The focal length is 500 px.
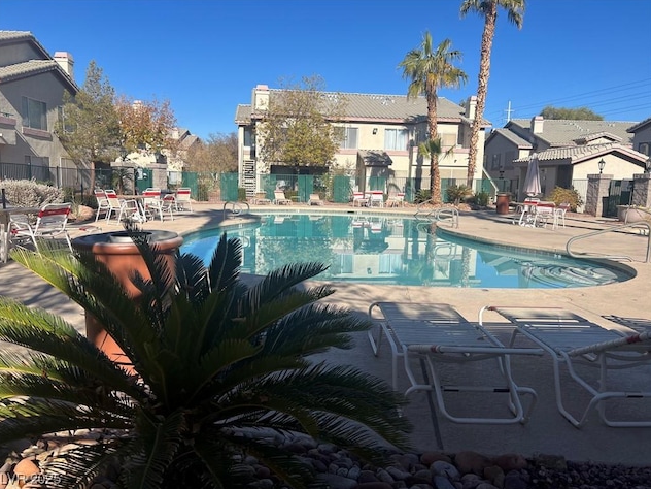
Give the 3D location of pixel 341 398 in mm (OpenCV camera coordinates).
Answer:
(76, 735, 2407)

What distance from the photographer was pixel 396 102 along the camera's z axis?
3862cm

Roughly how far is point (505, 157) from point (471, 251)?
31.3 meters

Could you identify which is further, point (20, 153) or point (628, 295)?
point (20, 153)

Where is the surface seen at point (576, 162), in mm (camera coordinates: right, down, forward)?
(13905, -4539, 27992)

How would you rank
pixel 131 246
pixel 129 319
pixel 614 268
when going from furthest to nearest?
pixel 614 268 > pixel 131 246 > pixel 129 319

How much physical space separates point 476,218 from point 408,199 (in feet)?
32.9

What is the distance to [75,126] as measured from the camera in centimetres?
2372

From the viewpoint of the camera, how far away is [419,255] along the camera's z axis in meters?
13.9

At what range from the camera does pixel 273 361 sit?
219 centimetres

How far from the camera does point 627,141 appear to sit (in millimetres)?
40171

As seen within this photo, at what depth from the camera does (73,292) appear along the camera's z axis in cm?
248

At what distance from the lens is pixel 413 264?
12.5 metres

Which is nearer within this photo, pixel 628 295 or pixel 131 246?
pixel 131 246

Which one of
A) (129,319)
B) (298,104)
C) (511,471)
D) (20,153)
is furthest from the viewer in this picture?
(298,104)

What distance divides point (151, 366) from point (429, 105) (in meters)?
30.0

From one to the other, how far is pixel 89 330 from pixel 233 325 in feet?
6.07

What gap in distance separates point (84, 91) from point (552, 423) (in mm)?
24831

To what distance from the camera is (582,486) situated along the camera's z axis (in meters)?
2.76

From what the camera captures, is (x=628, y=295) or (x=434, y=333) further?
(x=628, y=295)

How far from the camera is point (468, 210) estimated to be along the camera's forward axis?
27.8m

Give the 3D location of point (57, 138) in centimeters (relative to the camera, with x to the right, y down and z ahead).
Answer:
(-1383, -544, 2604)

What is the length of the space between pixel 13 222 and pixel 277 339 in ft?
25.7
